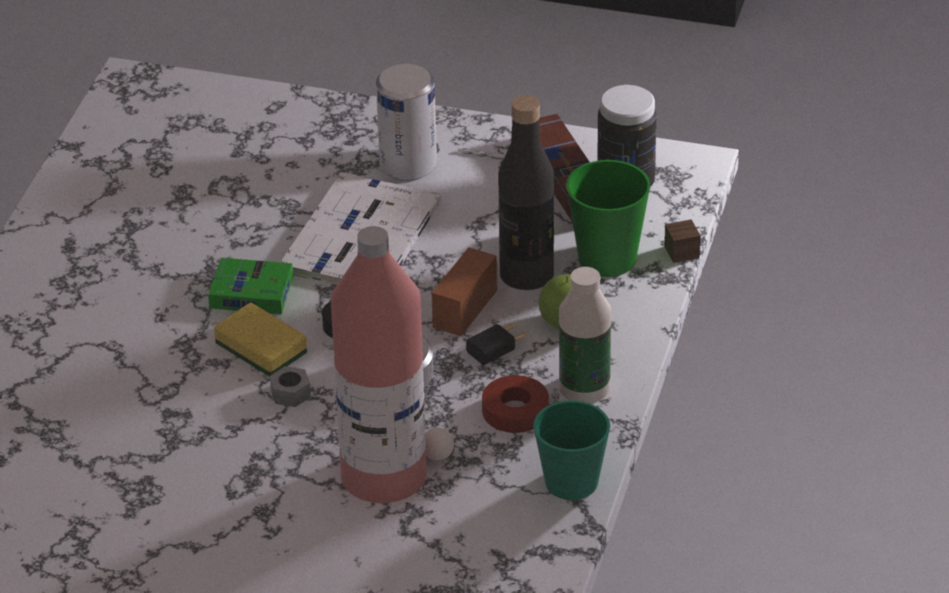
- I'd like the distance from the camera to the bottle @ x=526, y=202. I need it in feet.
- ~11.3 feet.
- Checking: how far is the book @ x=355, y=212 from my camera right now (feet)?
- ~11.9 feet.
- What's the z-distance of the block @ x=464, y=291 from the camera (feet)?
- ~11.3 feet.
